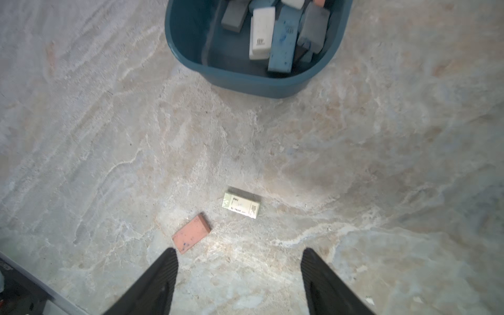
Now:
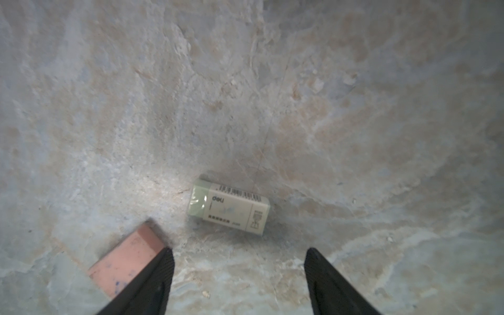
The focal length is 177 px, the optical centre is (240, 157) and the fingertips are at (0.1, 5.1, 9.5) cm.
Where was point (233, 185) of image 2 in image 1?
[243, 195]
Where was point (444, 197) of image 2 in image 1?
[355, 205]
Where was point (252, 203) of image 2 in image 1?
[251, 202]
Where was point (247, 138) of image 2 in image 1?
[250, 172]
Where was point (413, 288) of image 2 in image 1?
[350, 264]
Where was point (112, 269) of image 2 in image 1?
[183, 235]
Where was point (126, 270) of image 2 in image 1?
[189, 236]
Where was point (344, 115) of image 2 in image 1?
[295, 162]
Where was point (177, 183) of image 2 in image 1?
[217, 193]
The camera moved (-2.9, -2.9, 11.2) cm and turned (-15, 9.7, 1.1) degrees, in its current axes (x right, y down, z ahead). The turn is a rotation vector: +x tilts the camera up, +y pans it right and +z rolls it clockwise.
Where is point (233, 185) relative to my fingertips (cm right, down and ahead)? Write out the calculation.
Match in image 1: (243, 195)
Lens distortion: small
Corrected for the turn = (243, 195) rotated by (15, -9.7, -1.1) degrees = (213, 148)
Disparity in y = 148 - 185 = -37 px
Pixels from centre = 148 - 157 = -9 px
Depth = (focal length × move down - pixels from centre × move ahead) / disparity = (177 × (-2.9) - (-9) × 11.2) / (-37) = (-513.3 - (-100.8)) / (-37) = -412.5 / (-37) = 11.1 cm
Right of the camera ≈ -0.4 cm
Down from the camera ≈ 1.6 cm
From the fingertips = (right, down, depth) - fingertips = (-0.4, 1.6, 11.1) - (0.1, 5.1, 9.5) = (-0.5, -3.5, 1.6) cm
Between the fingers? no
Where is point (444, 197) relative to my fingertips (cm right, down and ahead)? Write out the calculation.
Match in image 1: (355, 205)
Lens distortion: small
Corrected for the turn = (355, 205) rotated by (15, -9.7, -1.1) degrees = (314, 154)
Disparity in x = 314 - 444 = -130 px
Pixels from centre = 314 - 240 = 74 px
Depth = (focal length × move right - pixels from centre × move ahead) / disparity = (177 × (-2.9) - 74 × 11.2) / (-130) = (-513.3 - 828.8) / (-130) = -1342.1 / (-130) = 10.3 cm
Right of the camera = (x - centre x) × depth / focal length = (444 - 240) × 10.3 / 177 = 11.9 cm
Down from the camera = (y - centre y) × depth / focal length = (197 - 157) × 10.3 / 177 = 2.3 cm
From the fingertips = (right, down, depth) - fingertips = (11.9, 2.3, 10.3) - (0.1, 5.1, 9.5) = (11.8, -2.8, 0.8) cm
Between the fingers? no
